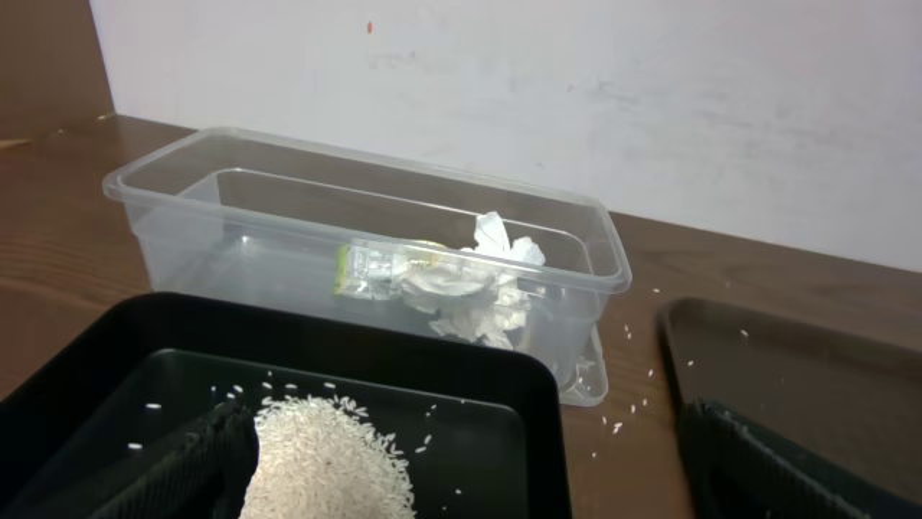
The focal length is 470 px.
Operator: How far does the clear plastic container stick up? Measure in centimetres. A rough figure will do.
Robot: 11
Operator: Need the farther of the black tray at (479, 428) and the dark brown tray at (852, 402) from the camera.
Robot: dark brown tray
